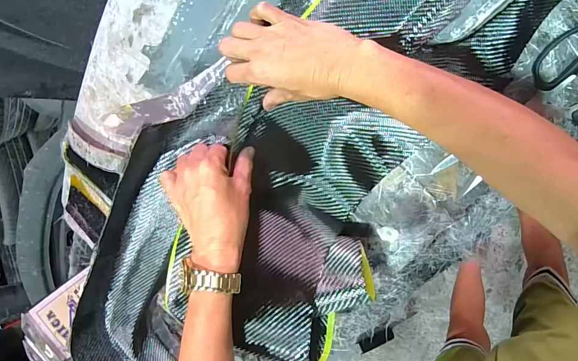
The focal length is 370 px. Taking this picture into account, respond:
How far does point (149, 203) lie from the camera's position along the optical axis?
446mm

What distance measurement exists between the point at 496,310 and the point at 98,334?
1.258 meters

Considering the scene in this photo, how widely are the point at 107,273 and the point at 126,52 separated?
13.84 inches

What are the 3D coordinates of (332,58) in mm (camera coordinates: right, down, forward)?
(36, -107, 310)

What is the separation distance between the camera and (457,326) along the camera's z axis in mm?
760

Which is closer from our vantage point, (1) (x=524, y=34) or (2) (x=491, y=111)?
(2) (x=491, y=111)

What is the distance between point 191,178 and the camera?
36.6cm

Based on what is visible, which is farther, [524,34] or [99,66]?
[99,66]

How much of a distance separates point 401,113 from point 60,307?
0.784 metres

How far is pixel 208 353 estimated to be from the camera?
1.045 ft

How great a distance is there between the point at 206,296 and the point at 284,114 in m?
0.220

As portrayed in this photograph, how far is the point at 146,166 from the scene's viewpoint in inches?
16.99

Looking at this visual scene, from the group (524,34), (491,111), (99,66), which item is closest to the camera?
(491,111)

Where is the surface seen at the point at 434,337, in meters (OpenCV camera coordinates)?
(0.569, 0.605, 1.287)

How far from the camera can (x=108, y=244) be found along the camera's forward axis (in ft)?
1.460

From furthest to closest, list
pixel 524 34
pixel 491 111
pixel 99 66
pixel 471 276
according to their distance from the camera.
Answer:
pixel 471 276, pixel 99 66, pixel 524 34, pixel 491 111

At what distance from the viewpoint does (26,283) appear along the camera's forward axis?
153.9 cm

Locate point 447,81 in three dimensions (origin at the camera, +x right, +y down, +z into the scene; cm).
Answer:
(11.7, -7.8, 25.6)

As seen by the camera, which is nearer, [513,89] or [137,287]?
[513,89]

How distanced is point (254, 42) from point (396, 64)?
13.5cm

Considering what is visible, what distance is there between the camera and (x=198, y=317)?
1.095 ft

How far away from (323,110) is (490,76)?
0.188m

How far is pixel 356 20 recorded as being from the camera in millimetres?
337
